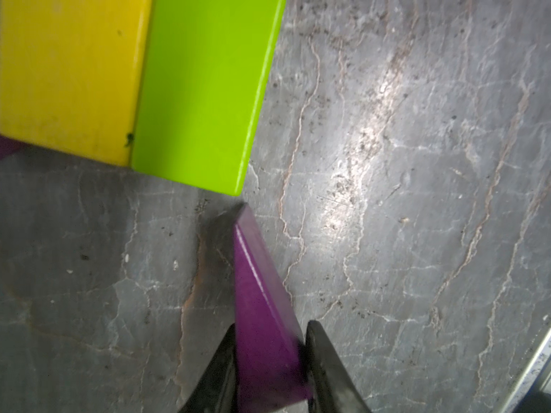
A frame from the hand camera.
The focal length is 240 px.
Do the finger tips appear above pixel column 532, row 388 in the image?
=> Yes.
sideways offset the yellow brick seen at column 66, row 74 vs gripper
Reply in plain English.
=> 47 mm to the left, roughly.
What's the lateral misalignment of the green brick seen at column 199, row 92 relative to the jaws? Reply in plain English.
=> Around 18 mm to the left.
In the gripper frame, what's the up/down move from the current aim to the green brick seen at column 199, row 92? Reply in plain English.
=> Offset is 84 mm up.
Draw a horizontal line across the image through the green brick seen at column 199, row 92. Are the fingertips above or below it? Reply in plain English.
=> In the image, the fingertips are below the green brick seen at column 199, row 92.
